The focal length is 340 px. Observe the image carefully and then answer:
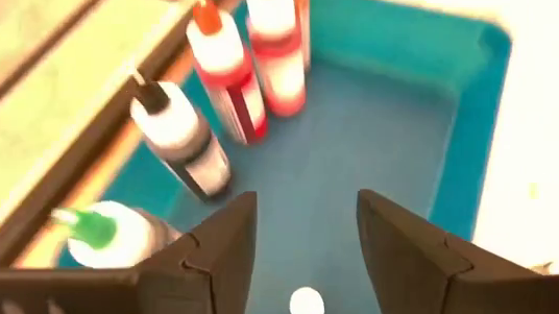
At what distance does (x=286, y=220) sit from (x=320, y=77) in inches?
5.03

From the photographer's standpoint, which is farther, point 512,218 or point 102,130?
point 102,130

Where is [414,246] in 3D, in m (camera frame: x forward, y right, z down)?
(0.069, 0.028, 0.018)

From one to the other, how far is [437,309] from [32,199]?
279 millimetres

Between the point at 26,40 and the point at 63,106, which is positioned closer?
the point at 63,106

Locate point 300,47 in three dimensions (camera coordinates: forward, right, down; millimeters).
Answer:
(225, 14, -73)

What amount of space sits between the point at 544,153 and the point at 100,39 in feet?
5.577

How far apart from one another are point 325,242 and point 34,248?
20.8 centimetres

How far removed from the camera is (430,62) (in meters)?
0.257

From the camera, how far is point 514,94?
0.264 meters

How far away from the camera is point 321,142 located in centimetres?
26.2

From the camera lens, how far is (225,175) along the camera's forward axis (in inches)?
8.97

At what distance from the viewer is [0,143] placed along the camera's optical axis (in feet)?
4.315

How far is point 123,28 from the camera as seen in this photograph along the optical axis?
1.524m

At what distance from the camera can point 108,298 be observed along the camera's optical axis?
35 millimetres

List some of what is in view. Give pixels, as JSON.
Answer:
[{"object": "tiny white-capped bottle", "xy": [306, 307]}]

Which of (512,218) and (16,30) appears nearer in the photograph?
(512,218)

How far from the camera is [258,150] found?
0.265m
